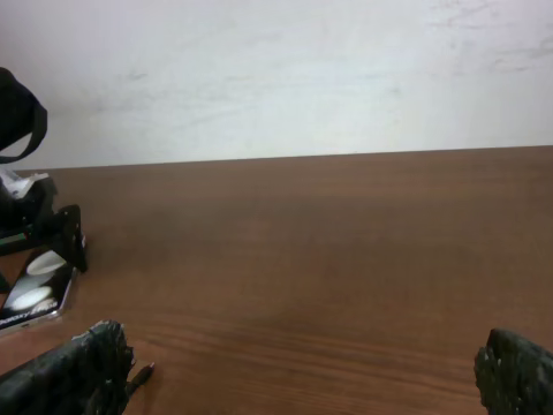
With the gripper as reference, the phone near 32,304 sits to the left.
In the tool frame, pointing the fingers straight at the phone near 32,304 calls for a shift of 30.0 centimeters to the left and 19.3 centimeters down.
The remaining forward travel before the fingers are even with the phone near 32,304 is 24.7 centimeters.
